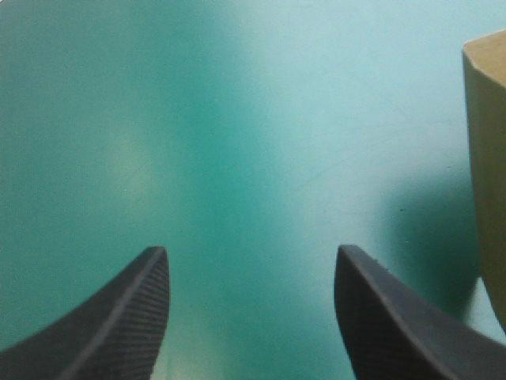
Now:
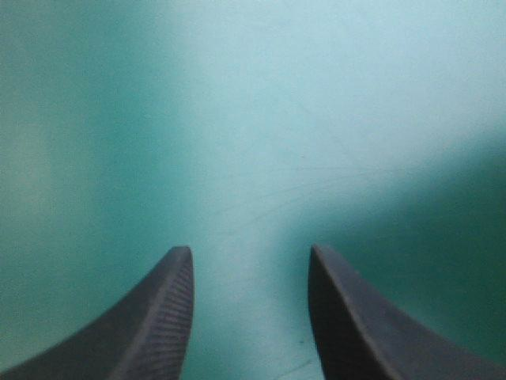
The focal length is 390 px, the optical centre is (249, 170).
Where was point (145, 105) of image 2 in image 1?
[212, 89]
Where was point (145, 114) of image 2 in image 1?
[212, 96]
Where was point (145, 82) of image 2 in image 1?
[210, 69]
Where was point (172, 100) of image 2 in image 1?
[234, 81]
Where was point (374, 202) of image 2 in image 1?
[425, 151]
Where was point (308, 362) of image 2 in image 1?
hidden
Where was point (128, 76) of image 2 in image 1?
[196, 66]
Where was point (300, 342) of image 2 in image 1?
hidden
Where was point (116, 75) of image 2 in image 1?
[186, 66]
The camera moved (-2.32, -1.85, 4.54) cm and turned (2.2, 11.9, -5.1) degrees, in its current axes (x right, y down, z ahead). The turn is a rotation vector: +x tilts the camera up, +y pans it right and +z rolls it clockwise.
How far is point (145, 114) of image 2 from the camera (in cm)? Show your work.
Same point in image 1: (212, 96)
Lens distortion: small
Without the rotation = (212, 96) rotated by (-2.2, -11.9, 5.1) degrees = (134, 102)
Parallax in y = 102 - 114 = -12 px
Pixels from centre = 102 - 170 = -68 px
Depth = (focal length × move down - pixels from centre × move ahead) / parallax = (390 × (-1.85) - (-68) × 4.54) / (-12) = (-721.5 - (-308.72)) / (-12) = -412.78 / (-12) = 34.4 cm
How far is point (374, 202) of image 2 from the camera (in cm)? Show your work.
Same point in image 1: (425, 151)
Lens distortion: small
Without the rotation = (425, 151) rotated by (-2.2, -11.9, 5.1) degrees = (335, 178)
Parallax in x = 335 - 374 = -39 px
Pixels from centre = 335 - 249 = 86 px
Depth = (focal length × move right - pixels from centre × move ahead) / parallax = (390 × (-2.32) - 86 × 4.54) / (-39) = (-904.8 - 390.44) / (-39) = -1295.24 / (-39) = 33.2 cm
